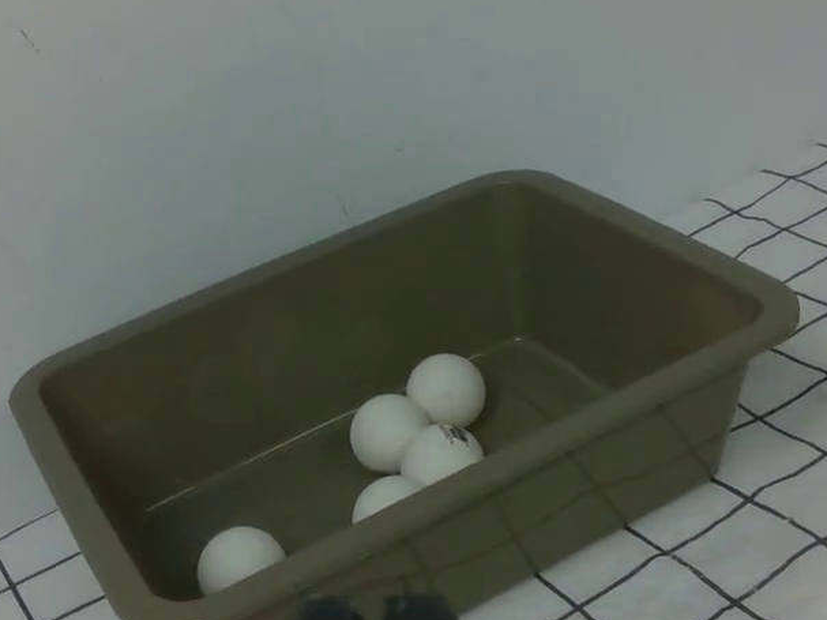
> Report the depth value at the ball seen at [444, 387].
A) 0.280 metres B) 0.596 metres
B
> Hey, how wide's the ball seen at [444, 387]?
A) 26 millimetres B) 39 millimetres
B
